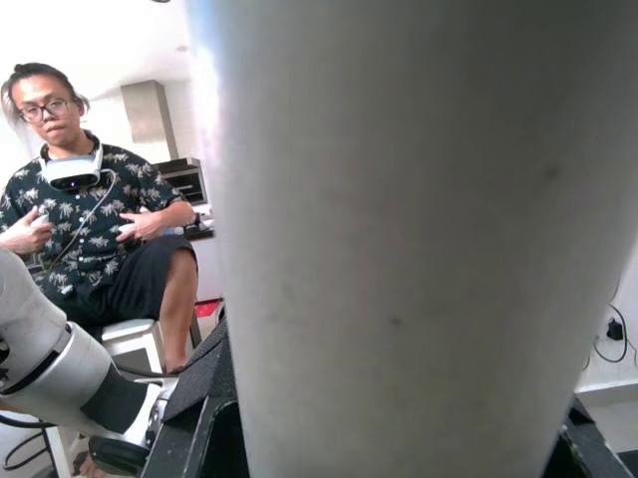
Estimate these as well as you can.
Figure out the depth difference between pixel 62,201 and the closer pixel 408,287 1111 mm, approximately.
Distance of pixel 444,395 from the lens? That's 53 mm.
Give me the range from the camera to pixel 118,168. Approximately 1218 mm.
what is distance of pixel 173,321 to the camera Estimated at 1114 mm.
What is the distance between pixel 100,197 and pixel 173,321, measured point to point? Close to 425 mm.
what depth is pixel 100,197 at Around 1174 mm.
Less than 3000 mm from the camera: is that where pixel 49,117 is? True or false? true
